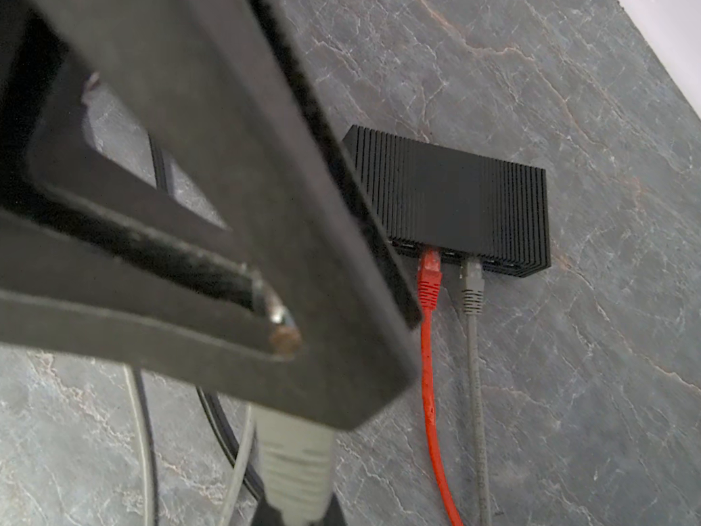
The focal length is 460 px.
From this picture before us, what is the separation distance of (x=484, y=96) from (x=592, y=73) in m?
0.111

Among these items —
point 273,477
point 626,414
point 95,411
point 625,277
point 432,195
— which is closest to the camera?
point 273,477

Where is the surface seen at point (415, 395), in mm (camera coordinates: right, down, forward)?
(38, 76, 288)

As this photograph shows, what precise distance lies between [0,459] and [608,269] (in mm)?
401

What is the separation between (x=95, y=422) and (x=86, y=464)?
0.75 inches

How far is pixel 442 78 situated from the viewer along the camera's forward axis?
1.167ft

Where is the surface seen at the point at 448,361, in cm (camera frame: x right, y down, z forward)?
(6.0, 5.8, 30.2)

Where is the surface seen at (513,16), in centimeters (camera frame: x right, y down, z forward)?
(13.1, -19.1, 39.6)

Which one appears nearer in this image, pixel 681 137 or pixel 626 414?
pixel 626 414

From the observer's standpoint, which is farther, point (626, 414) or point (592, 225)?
point (592, 225)

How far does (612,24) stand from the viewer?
17.01 inches

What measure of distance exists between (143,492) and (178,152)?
0.238 meters

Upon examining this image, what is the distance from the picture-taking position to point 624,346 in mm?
350

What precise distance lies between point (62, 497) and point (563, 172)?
15.13 inches

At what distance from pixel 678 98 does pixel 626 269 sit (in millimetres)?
172

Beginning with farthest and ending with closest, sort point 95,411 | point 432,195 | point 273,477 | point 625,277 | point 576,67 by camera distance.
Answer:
point 576,67 > point 625,277 > point 432,195 > point 95,411 > point 273,477

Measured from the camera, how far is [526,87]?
1.249ft

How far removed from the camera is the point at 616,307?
0.356 meters

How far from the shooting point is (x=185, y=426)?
0.784 ft

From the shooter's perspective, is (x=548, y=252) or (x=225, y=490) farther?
(x=548, y=252)

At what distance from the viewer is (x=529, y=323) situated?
0.329 meters

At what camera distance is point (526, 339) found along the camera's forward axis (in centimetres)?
32.5

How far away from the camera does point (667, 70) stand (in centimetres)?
44.0
